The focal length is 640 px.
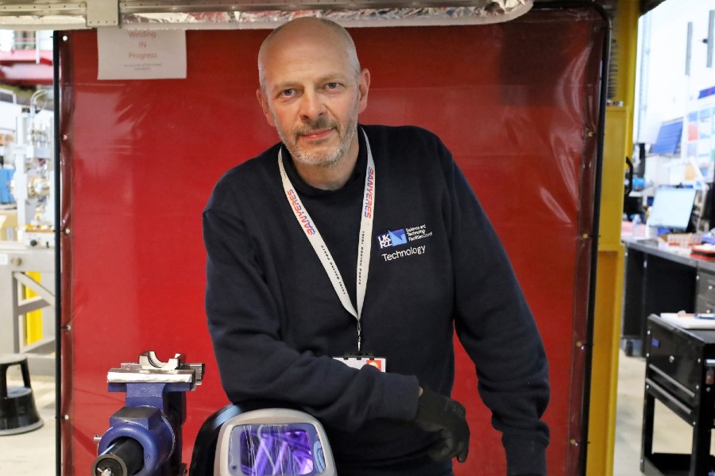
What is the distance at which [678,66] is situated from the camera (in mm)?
7480

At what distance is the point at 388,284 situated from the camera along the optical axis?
4.75 feet

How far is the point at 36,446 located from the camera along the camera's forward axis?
12.2 ft

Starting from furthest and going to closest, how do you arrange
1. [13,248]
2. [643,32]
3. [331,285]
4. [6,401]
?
[643,32]
[13,248]
[6,401]
[331,285]

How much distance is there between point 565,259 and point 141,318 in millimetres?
1832

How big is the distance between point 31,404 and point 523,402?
3.64 m

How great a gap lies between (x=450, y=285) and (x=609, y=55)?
5.40 ft

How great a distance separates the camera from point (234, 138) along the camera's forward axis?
2.70 meters

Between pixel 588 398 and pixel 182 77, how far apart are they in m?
2.17

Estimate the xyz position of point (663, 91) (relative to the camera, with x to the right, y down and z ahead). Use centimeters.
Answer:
(385, -184, 801)

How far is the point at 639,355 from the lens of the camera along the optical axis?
584cm

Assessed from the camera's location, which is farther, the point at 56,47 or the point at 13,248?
the point at 13,248

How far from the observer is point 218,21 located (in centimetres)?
244

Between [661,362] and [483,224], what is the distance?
2.21 m

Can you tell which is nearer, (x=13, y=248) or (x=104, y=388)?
(x=104, y=388)

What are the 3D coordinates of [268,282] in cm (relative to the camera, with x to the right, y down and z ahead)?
(-20, 10, 144)

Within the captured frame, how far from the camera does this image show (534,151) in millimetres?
2617

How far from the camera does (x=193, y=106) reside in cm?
269

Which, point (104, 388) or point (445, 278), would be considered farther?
point (104, 388)

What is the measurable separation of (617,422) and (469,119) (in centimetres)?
265

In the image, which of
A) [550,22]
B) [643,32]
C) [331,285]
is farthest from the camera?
[643,32]

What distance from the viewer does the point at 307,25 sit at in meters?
1.44

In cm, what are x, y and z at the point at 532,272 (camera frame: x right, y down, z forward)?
(74, 15, 268)
